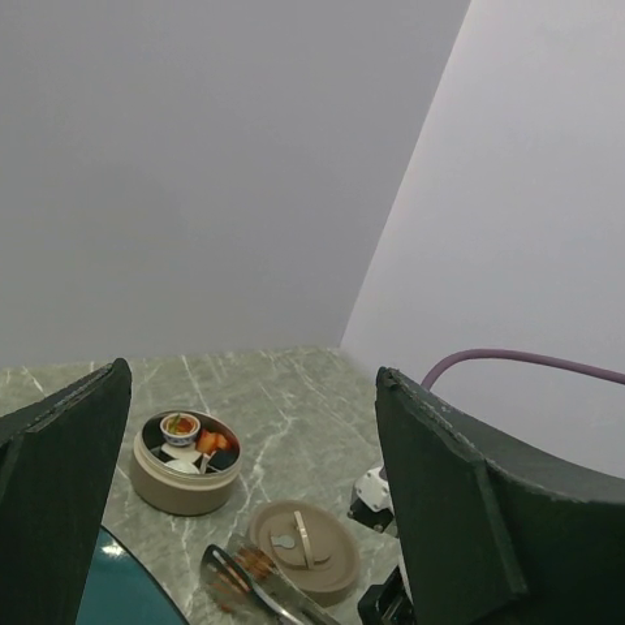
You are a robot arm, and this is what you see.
I'm aiming for the tan lid @ x=306, y=541: left or right from here?
1. right
2. left
-> 1. right
how far in front of the tool tip is the tan lid @ x=306, y=541, along the approach
1. 0.068 meters
2. 0.194 meters
3. 0.096 meters
4. 0.137 meters
-> 1. 0.068 meters
Whether the teal plate @ x=124, y=595 is to the gripper's right.
1. Yes
2. No
-> 2. No
